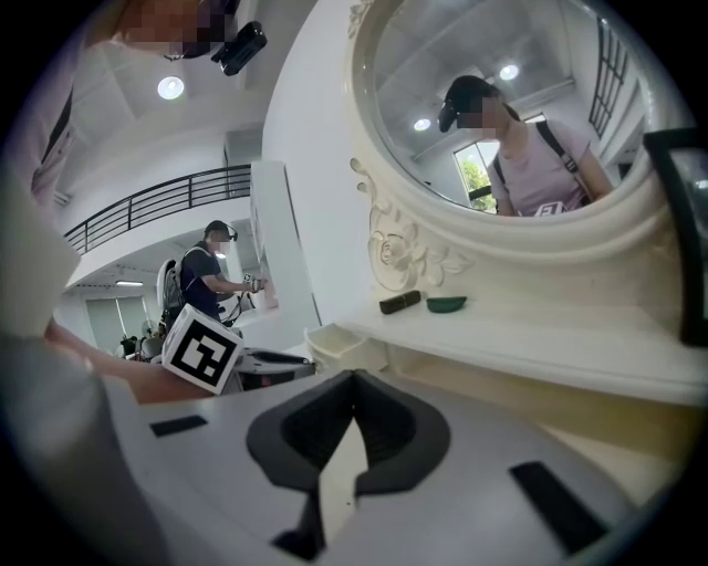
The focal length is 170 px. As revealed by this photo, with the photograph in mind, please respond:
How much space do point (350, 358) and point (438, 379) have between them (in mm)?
129

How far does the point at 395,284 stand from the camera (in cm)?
33.4

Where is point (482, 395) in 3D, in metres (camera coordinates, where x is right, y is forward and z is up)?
(0.151, 0.147, -0.130)

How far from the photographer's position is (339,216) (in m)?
0.564

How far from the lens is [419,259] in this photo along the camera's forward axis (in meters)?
0.269

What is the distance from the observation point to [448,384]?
0.186 metres

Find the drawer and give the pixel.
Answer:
(342,344)

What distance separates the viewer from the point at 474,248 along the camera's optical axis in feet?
0.591

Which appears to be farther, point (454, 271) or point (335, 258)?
point (335, 258)

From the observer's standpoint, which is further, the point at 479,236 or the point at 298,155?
the point at 298,155

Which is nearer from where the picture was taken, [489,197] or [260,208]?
[489,197]

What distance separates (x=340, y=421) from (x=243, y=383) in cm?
13.6

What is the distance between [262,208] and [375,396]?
4.270 feet

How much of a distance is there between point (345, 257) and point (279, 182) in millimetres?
978

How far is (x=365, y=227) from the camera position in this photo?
0.448m

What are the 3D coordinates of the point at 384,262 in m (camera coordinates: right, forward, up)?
(0.058, 0.328, 0.045)

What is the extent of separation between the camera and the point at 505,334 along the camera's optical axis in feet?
0.391

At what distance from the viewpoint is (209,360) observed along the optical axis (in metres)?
0.123
